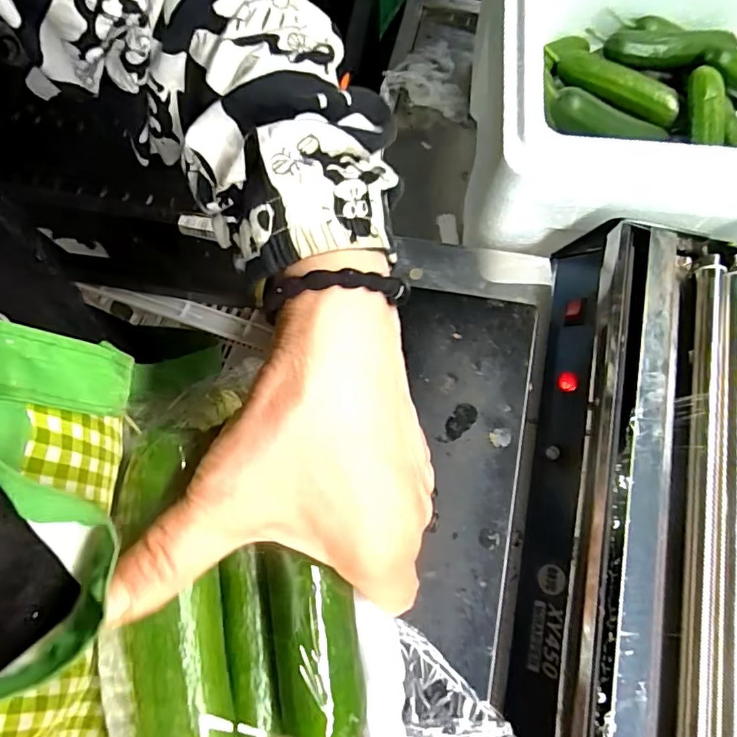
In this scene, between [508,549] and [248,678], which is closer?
[248,678]

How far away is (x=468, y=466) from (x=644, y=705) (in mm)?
153

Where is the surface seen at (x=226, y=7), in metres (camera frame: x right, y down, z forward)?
(-0.053, -0.135, 0.196)

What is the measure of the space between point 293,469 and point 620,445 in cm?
20.8

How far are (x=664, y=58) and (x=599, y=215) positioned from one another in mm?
239

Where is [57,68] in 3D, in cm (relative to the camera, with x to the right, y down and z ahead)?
(-11.8, -11.4, 20.0)

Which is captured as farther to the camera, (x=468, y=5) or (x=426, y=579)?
(x=468, y=5)

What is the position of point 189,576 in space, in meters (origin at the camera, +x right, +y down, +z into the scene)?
(-0.060, 0.069, 0.176)

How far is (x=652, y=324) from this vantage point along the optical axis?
31.7 centimetres

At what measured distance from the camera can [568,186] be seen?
348 millimetres

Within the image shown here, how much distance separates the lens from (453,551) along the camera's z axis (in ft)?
1.10

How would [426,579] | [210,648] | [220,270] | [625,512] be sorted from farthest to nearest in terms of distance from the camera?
1. [220,270]
2. [426,579]
3. [625,512]
4. [210,648]

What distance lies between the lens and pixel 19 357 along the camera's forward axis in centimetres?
15.9

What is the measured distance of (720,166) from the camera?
1.089ft

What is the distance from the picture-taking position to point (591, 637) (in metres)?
0.27

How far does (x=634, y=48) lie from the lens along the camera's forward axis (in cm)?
48.3

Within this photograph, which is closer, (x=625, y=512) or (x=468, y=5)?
(x=625, y=512)

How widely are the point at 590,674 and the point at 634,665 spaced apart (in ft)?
0.08

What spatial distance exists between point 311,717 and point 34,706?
0.09 meters

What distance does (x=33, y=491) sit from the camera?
147mm

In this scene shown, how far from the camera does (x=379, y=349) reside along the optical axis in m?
0.19

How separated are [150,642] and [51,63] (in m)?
0.21

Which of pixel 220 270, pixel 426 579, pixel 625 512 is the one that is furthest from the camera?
pixel 220 270
